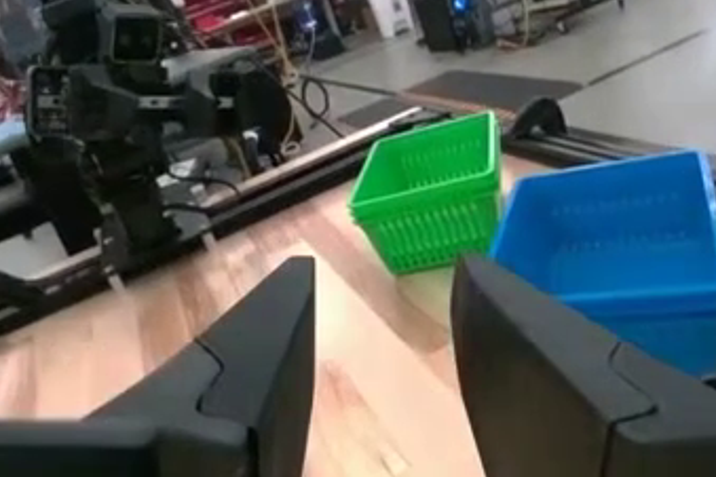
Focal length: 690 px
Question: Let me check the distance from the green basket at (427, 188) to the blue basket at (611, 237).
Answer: ~5.0 in

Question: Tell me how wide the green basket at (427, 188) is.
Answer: ~4.4 in

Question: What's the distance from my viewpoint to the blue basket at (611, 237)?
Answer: ~17.5 in

